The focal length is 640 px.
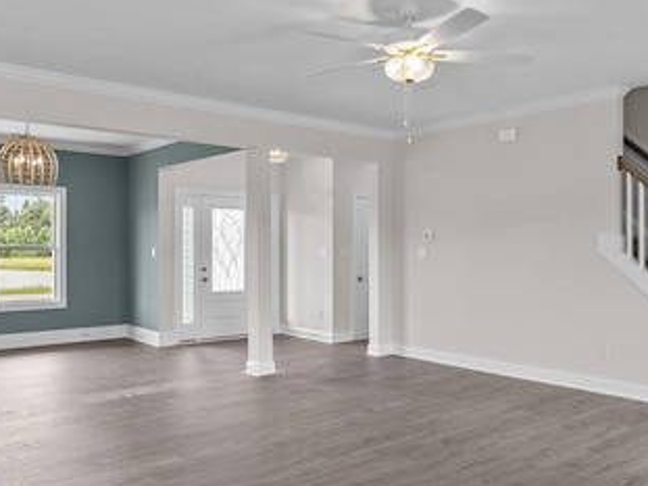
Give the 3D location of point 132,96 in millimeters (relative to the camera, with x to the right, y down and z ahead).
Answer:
(-1641, -1265, 5667)

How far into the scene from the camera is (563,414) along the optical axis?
4.90 m

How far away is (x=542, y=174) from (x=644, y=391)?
7.17 feet

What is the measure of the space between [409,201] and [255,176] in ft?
6.53

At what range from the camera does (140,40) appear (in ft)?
14.4

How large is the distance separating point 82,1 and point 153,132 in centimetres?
214

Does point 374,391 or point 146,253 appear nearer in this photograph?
point 374,391

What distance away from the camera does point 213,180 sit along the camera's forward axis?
9.07 meters

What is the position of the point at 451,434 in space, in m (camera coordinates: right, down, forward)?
(0.90, 1.34, 4.42)

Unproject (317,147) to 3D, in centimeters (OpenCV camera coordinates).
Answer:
(-5, -104, 696)

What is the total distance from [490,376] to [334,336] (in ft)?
9.64

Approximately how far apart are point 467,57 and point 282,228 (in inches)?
243

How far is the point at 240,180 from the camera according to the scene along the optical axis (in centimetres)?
936

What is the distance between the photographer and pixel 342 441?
4.34m

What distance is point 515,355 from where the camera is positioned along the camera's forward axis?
6315 millimetres

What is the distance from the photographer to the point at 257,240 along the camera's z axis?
6.63 meters

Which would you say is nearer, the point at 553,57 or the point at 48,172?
the point at 553,57

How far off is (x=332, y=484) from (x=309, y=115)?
163 inches

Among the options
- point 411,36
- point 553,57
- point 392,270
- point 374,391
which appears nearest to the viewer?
point 411,36

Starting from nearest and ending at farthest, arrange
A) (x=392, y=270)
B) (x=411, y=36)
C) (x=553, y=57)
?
1. (x=411, y=36)
2. (x=553, y=57)
3. (x=392, y=270)

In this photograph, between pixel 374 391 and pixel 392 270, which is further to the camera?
pixel 392 270

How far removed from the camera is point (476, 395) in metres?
5.57

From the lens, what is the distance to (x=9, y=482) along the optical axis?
373 centimetres
